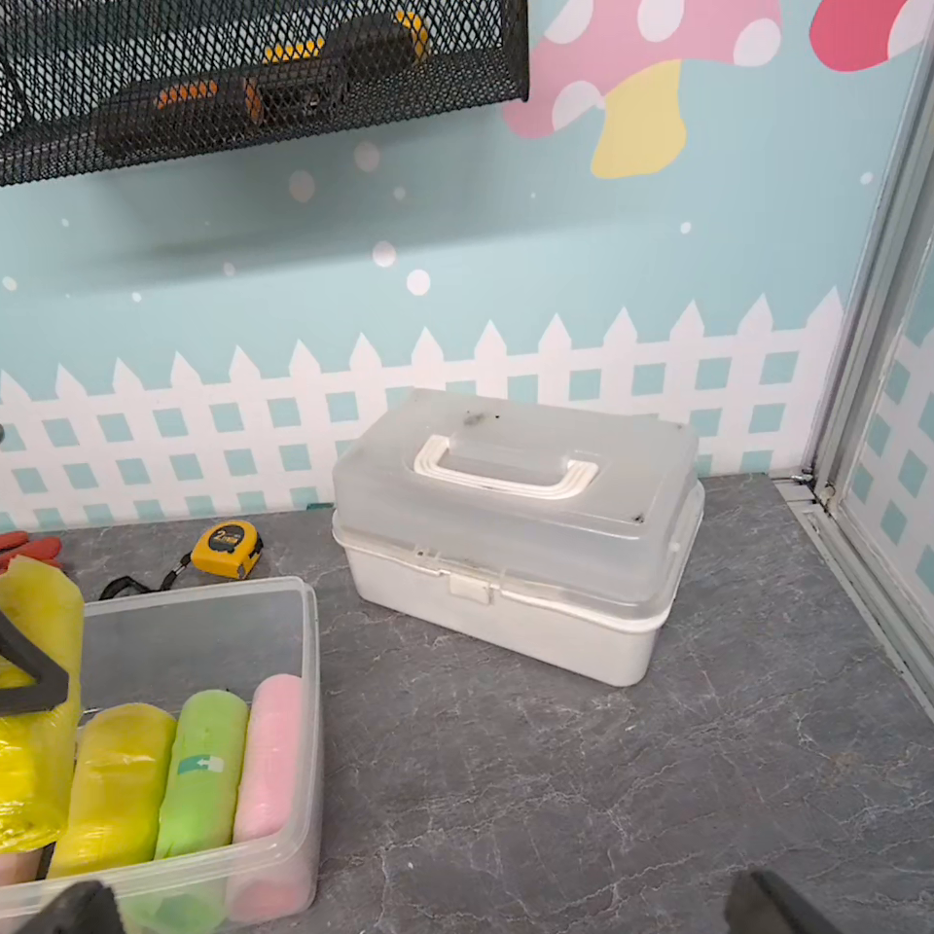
If the yellow roll at (6, 778) were dragged vertically to the bottom of the photo, would the bottom-left quarter contain it?

Yes

Suppose the lens faces north horizontally: is the box at (181, 657) more to the east or west of the image centre?

West

